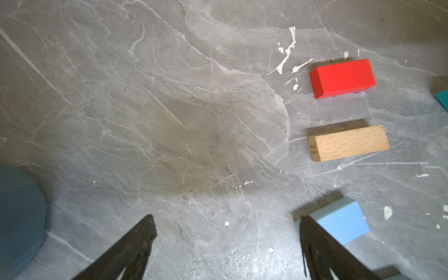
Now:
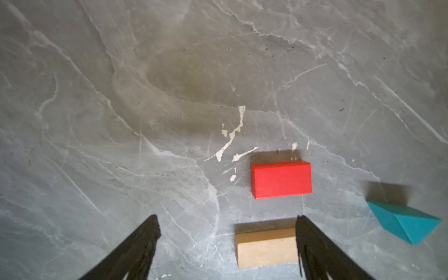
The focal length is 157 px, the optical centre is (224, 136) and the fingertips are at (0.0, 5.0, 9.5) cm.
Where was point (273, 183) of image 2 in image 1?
[336, 78]
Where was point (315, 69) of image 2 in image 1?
out of view
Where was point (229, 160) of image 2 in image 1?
[289, 71]
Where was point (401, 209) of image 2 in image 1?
out of view
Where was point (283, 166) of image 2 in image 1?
[343, 63]
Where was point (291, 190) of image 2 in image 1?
[356, 83]
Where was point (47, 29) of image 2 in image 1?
out of view
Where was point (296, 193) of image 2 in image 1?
[360, 86]
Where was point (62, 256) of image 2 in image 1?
[154, 167]
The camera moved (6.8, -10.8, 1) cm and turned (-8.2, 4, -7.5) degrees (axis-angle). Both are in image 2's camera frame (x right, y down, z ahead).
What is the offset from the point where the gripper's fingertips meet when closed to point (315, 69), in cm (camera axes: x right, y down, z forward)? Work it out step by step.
Match in image 1: out of view, so can't triangulate
Depth ≈ 17.4 cm
Right of the camera ≈ 10.1 cm
Down from the camera ≈ -7.0 cm
From the fingertips = (right, down, depth) - fingertips = (10.1, -7.0, 17.4) - (0.0, 5.0, 9.5) = (10.1, -12.0, 7.9) cm
Between the fingers? no
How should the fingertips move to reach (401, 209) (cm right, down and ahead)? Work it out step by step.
Match in image 1: out of view, so can't triangulate
Depth ≈ 16.8 cm
Right of the camera ≈ 19.1 cm
Down from the camera ≈ 7.3 cm
From the fingertips = (right, down, depth) - fingertips = (19.1, 7.3, 16.8) - (0.0, 5.0, 9.5) = (19.1, 2.3, 7.3) cm
Between the fingers? no
